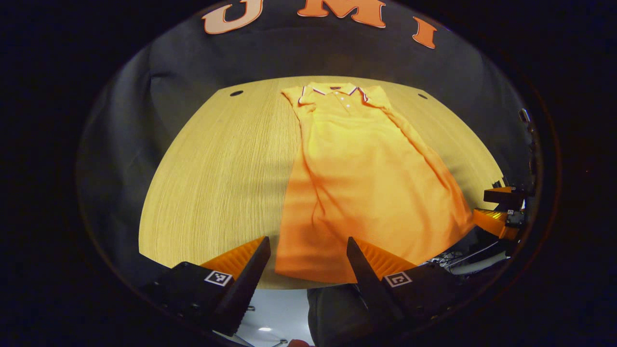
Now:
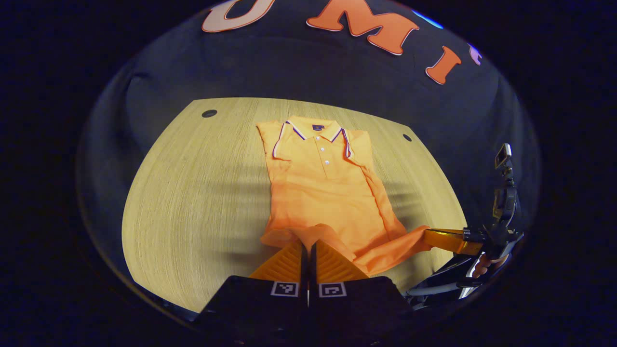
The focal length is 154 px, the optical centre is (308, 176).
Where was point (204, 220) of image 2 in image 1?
[236, 151]
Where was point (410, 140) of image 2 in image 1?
[426, 98]
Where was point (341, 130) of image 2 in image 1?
[356, 88]
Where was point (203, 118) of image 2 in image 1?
[232, 96]
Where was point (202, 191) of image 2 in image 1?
[236, 133]
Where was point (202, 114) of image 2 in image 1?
[230, 95]
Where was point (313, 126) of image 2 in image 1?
[331, 87]
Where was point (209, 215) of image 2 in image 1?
[242, 147]
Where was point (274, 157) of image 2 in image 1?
[300, 104]
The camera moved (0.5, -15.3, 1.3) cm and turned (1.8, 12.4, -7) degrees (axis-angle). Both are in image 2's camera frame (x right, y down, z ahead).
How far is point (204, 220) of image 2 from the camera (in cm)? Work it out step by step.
In image 1: (236, 151)
Lens distortion: too large to triangulate
Depth ≈ 21.8 cm
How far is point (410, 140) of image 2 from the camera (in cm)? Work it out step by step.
In image 1: (426, 98)
Lens distortion: too large to triangulate
Depth ≈ 63.0 cm
